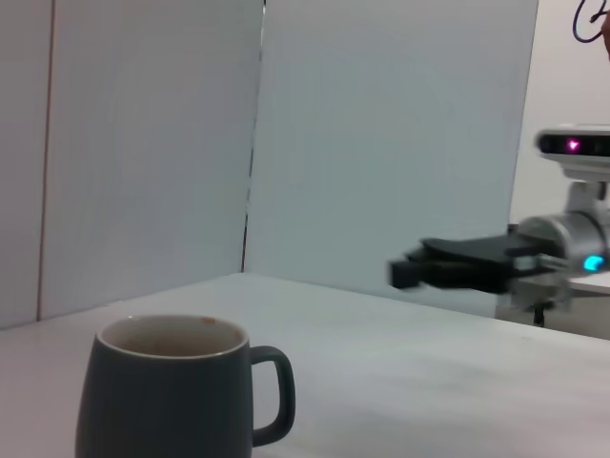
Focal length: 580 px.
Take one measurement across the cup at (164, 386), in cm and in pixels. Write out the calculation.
Real size ≈ 11.8 cm
Edge pixels: (83, 386), (294, 386)
Size in the image = 294 - 83 = 211 px
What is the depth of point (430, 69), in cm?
79.2
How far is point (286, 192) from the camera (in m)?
0.890
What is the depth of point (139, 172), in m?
0.683
